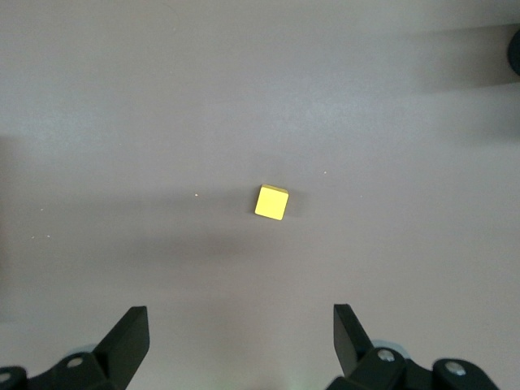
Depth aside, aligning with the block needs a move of 3.2 centimetres right and 0.1 centimetres up.
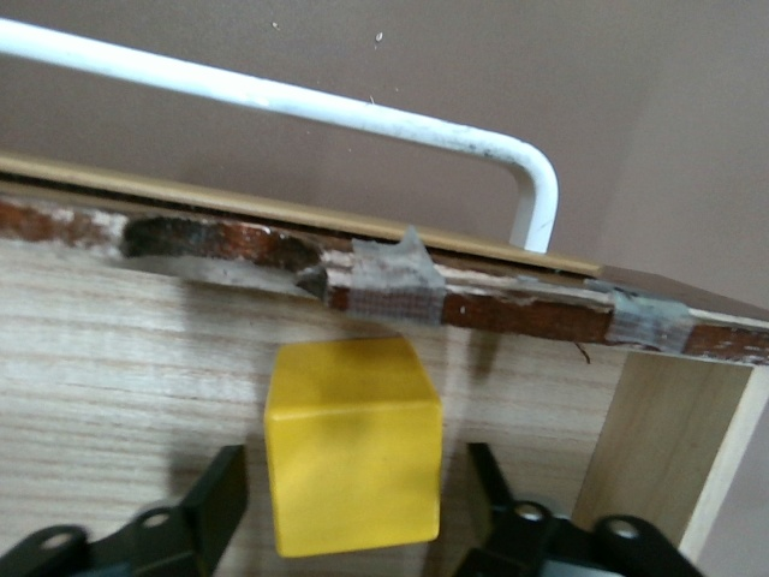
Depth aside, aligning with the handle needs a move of 7.0 centimetres left and 12.1 centimetres up.
